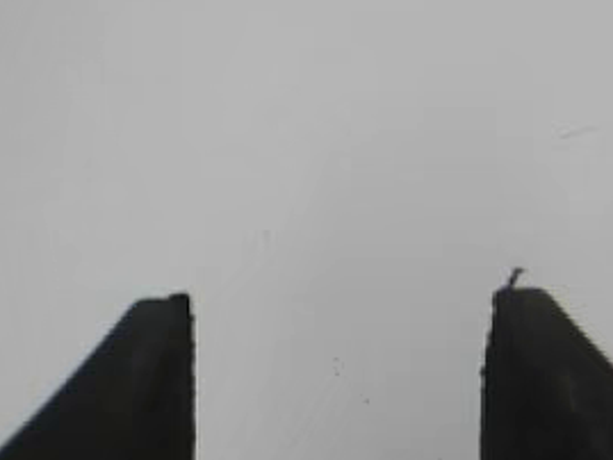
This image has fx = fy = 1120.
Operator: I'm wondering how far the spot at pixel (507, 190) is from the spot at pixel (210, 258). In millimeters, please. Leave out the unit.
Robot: 94
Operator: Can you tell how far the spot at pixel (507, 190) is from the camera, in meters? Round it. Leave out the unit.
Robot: 0.35
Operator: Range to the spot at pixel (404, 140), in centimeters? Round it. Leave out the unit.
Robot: 36
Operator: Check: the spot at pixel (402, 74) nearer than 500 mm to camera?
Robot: Yes
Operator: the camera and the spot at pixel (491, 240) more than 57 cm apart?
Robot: No
